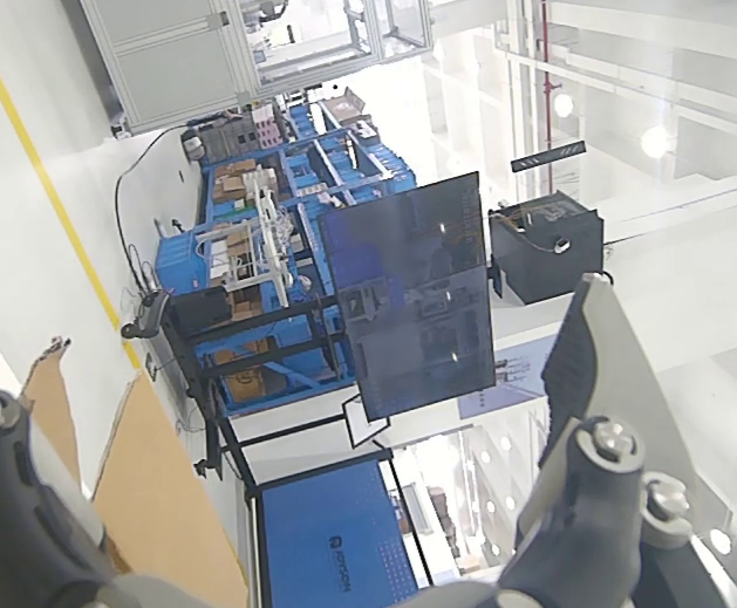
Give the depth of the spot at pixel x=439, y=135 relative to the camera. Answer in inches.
302.1 in.
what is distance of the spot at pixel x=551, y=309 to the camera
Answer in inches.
158.0 in.
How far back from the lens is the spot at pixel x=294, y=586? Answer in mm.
3642 mm.
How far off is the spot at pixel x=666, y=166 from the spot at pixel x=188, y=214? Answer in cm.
444.8 cm.
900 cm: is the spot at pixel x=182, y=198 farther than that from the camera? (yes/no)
No.
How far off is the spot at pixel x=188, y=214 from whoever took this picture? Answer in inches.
178.2 in.
